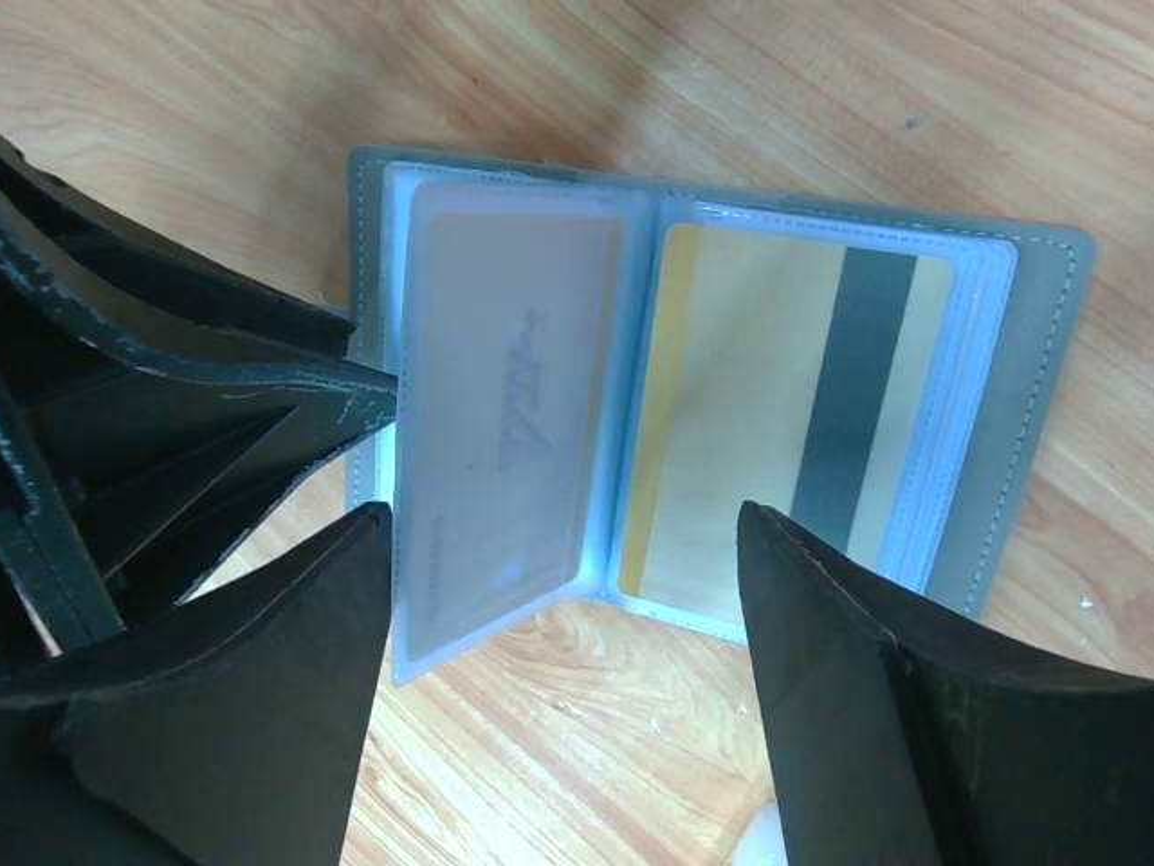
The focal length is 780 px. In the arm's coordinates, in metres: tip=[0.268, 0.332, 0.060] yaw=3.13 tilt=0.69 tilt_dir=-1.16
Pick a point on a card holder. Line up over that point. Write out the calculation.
Card holder: pixel (677, 350)
Where the gripper would land: (577, 480)
Gap right in the image ≈ 0.021 m
Gap up in the image ≈ 0.030 m
Image right, in the arm's axes = (cos(yaw), sin(yaw)) = (cos(3.13), sin(3.13)) = (-1.000, 0.012)
Image up, in the arm's axes = (-sin(yaw), cos(yaw)) = (-0.012, -1.000)
Move = gap right × image right + gap up × image up = 0.021 × (-1.000, 0.012) + 0.030 × (-0.012, -1.000) = (-0.021, -0.030) m
Goal = tip + move = (0.268, 0.332) + (-0.021, -0.030) = (0.247, 0.302) m
Distance to move = √((-0.021)² + (-0.030)²) = 0.037 m
Lined up before the move (within 0.02 m)? 0.037 ≥ 0.02, so no
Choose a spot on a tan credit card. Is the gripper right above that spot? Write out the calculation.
Tan credit card: pixel (799, 320)
Where the gripper would land: (577, 480)
Gap right in the image ≈ 0.045 m
Gap up in the image ≈ 0.038 m
Image right, in the arm's axes = (cos(yaw), sin(yaw)) = (cos(3.13), sin(3.13)) = (-1.000, 0.012)
Image up, in the arm's axes = (-sin(yaw), cos(yaw)) = (-0.012, -1.000)
Move = gap right × image right + gap up × image up = 0.045 × (-1.000, 0.012) + 0.038 × (-0.012, -1.000) = (-0.045, -0.037) m
Goal = tip + move = (0.268, 0.332) + (-0.045, -0.037) = (0.223, 0.295) m
Distance to move = √((-0.045)² + (-0.037)²) = 0.058 m
Lined up (within 0.02 m)? 0.058 ≥ 0.02, so no
